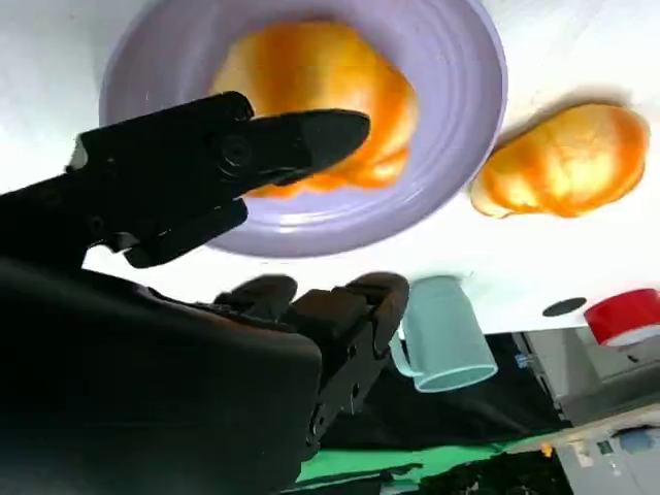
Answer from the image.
Operator: Is the surface at [599, 458] or is the surface at [58, 84] the farther one from the camera?
Robot: The surface at [599, 458], I'd say.
Operator: Work out how much farther the surface at [510, 357] lies from the camera than the surface at [326, 57] does.
Robot: That's about 88.4cm.
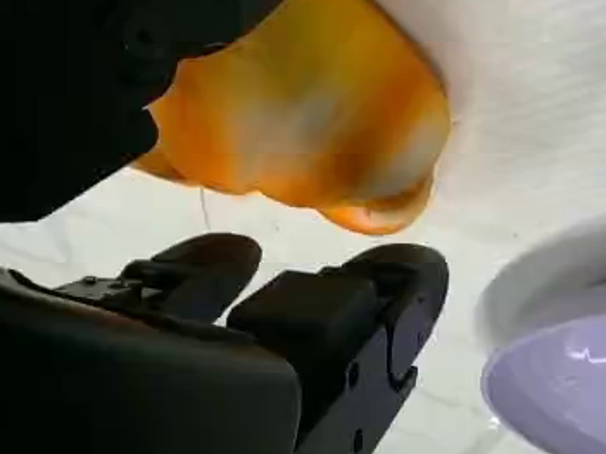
Operator: Is the surface at [411, 444] or is the surface at [439, 361] the farther one from the camera?
Robot: The surface at [411, 444], I'd say.
Operator: Work out how much farther the surface at [534, 323] lies from the camera than the surface at [565, 28] does.
Robot: That's about 6.9cm.
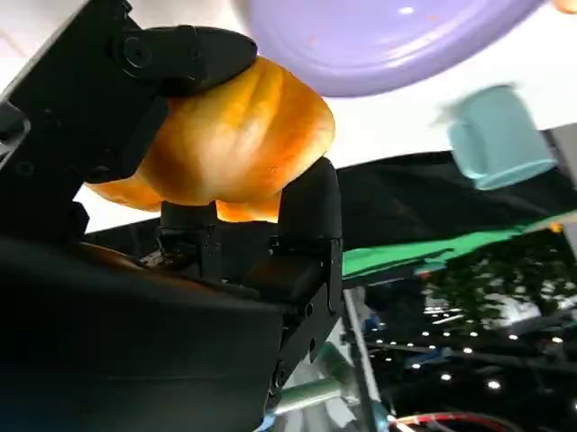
Operator: Is the surface at [427, 97] or is the surface at [513, 227] the farther one from the camera?
Robot: The surface at [513, 227], I'd say.
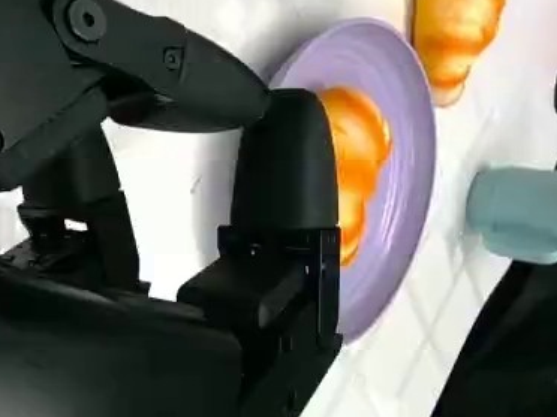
Operator: Is the surface at [422, 281] or is the surface at [198, 266] the farther one from the camera?
Robot: The surface at [422, 281], I'd say.
